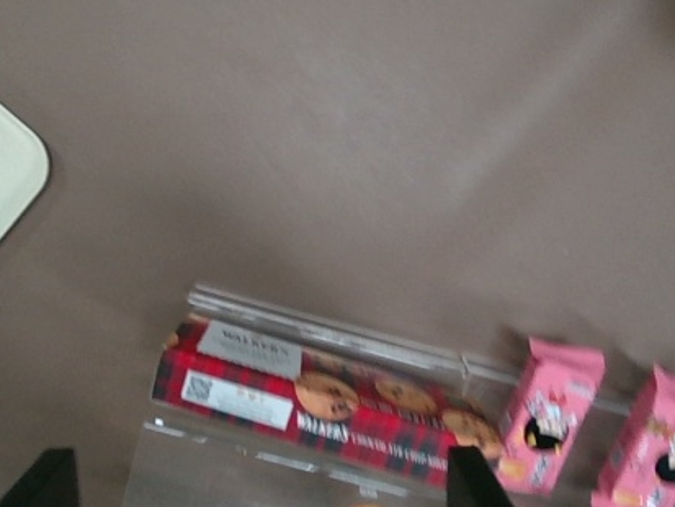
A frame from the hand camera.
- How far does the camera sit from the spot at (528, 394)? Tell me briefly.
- It's about 48.0 cm away.
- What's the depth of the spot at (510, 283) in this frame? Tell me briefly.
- The camera is 53.4 cm from the spot at (510, 283).
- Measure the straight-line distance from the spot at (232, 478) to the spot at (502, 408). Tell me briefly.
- Roughly 23.2 cm in a straight line.
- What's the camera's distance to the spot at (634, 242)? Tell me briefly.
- I'd say 53.5 cm.
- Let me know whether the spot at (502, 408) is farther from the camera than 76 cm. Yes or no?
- No.
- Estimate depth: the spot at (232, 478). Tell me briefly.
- That's 52.2 cm.
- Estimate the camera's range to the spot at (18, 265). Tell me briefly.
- About 50.8 cm.
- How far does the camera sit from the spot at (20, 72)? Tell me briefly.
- It's about 48.6 cm away.
